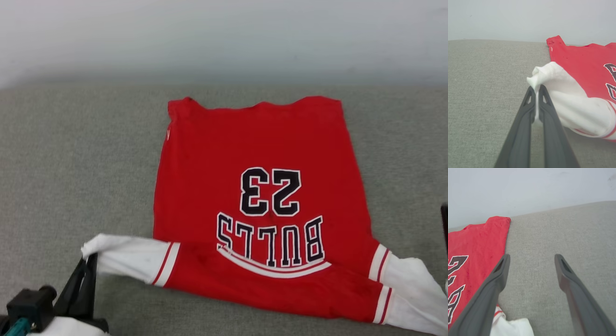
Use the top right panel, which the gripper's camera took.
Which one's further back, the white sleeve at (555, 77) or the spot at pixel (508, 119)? the spot at pixel (508, 119)
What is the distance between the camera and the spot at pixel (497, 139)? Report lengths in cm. approximately 15.8 centimetres
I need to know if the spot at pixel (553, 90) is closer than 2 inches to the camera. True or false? false
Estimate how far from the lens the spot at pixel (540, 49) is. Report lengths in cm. approximately 36.2 centimetres
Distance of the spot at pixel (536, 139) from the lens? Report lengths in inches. approximately 6.2 inches
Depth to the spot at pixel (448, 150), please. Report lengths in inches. approximately 5.8 inches
